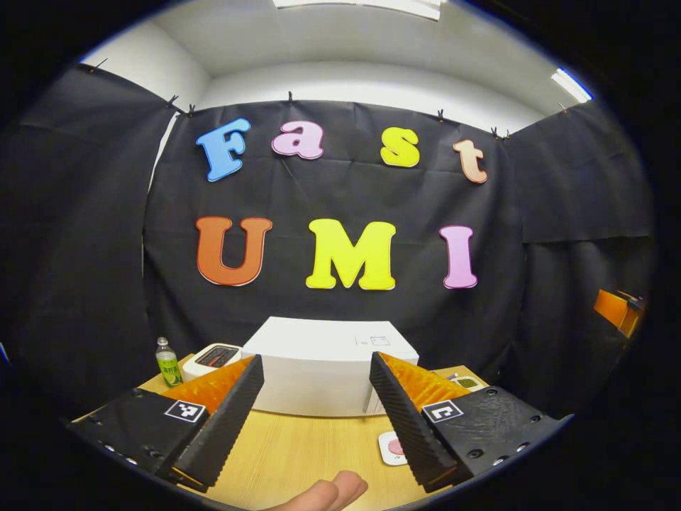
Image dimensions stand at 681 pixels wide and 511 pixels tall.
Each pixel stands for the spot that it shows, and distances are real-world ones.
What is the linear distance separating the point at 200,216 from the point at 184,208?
8.8 cm

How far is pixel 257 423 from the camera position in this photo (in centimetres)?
38.1

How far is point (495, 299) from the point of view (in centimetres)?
83.3

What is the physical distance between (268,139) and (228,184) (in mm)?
289

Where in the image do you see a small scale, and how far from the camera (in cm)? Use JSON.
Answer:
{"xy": [211, 357], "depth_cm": 46.9}

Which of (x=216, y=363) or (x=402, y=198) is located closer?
(x=216, y=363)

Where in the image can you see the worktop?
[296, 454]

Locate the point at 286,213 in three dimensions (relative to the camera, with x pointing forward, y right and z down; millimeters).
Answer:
(834, -205, -181)

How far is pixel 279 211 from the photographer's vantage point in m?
0.83

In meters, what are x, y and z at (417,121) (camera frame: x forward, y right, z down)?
(0.907, 0.405, -0.763)

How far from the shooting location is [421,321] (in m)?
0.82

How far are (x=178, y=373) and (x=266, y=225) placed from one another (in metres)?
0.66

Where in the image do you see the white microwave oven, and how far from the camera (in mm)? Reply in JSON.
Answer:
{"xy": [324, 365], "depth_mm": 410}

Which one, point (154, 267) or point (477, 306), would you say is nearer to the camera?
point (154, 267)

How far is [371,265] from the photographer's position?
33.42 inches

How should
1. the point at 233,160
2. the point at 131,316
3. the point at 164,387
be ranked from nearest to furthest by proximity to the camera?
the point at 164,387
the point at 131,316
the point at 233,160

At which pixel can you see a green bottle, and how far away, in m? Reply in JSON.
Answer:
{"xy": [167, 362], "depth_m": 0.406}

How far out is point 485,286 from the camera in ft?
2.76

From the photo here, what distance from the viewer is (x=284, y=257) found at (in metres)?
0.82

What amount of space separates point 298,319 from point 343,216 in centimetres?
46.4

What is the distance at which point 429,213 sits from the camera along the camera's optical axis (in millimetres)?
865
